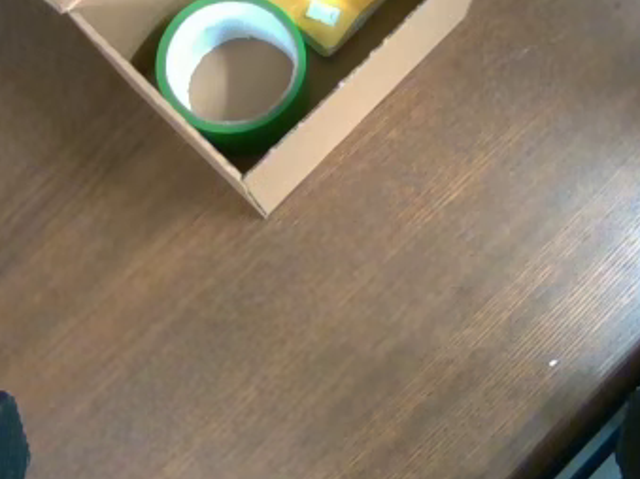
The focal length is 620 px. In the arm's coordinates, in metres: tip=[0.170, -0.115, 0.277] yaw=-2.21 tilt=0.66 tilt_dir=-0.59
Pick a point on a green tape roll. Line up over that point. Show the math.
Green tape roll: pixel (235, 16)
Spot straight below the gripper: (344, 351)
Offset right in the image ~ -0.069 m
Offset up in the image ~ 0.205 m
Image right, in the arm's axes = (cos(yaw), sin(yaw)) = (cos(-2.21), sin(-2.21)) = (-0.597, -0.803)
Image up, in the arm's axes = (-sin(yaw), cos(yaw)) = (0.803, -0.597)
Move = offset right * image right + offset up * image up = -0.069 * (-0.597, -0.803) + 0.205 * (0.803, -0.597) = (0.206, -0.067) m
Target = tip + move = (0.170, -0.115) + (0.206, -0.067) = (0.376, -0.182) m
Distance to move = sqrt(0.206**2 + (-0.067)**2) = 0.217 m
Lined up before moving (within 0.02 m)? 0.217 >= 0.02, so no
